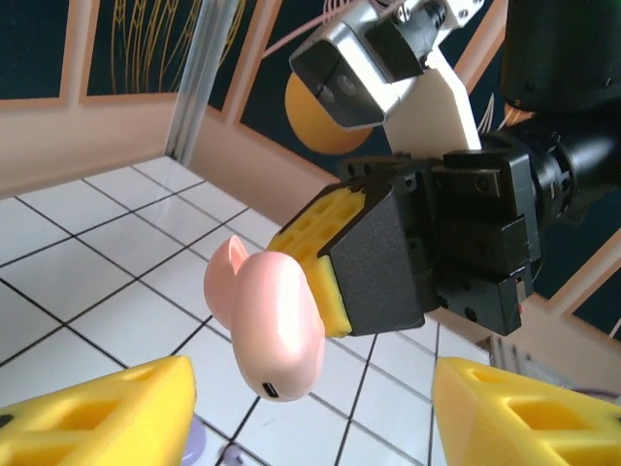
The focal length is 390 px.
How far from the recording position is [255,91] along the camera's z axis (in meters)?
0.720

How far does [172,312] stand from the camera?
446 millimetres

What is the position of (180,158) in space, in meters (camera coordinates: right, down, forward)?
(-0.266, -0.159, 0.799)

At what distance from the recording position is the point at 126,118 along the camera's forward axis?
2.114ft

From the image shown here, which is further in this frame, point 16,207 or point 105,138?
point 105,138

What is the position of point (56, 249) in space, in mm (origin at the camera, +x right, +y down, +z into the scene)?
(-296, 17, 447)

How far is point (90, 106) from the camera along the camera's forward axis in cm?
56.2

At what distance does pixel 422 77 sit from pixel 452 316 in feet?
2.167

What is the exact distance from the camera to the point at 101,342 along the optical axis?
1.242 feet

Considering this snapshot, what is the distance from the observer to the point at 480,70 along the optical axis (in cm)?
58.5

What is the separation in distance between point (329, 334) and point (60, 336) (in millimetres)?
336

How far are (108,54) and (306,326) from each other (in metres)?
0.587

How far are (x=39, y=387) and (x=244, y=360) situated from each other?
31.7 centimetres

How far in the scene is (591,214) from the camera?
0.598 metres

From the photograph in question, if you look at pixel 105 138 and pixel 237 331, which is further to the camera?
pixel 105 138

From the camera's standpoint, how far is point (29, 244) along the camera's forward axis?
0.436 m

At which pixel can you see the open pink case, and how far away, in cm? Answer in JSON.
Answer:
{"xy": [267, 325], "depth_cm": 10.4}

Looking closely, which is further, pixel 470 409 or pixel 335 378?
pixel 335 378
